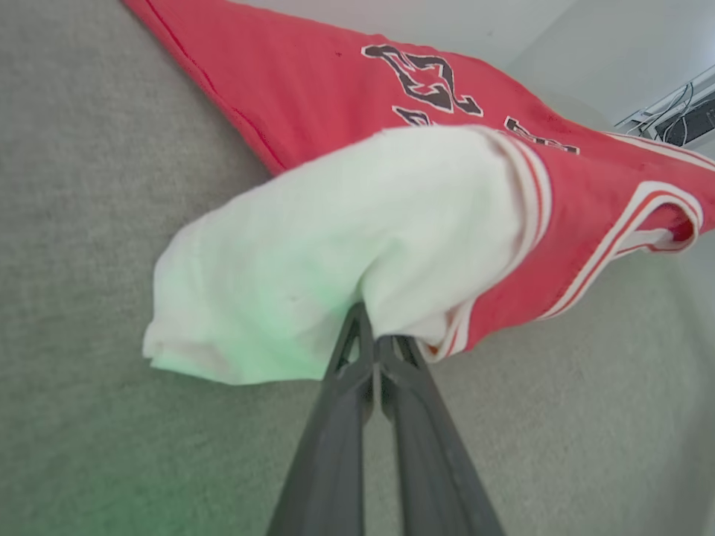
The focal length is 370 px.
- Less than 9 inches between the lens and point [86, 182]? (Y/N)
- Y
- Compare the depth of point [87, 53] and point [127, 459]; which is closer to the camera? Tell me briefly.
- Point [127, 459], by the look of it.
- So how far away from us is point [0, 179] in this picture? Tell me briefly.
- 5.0 inches.
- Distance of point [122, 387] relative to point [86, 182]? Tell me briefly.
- About 3.0 inches apart.
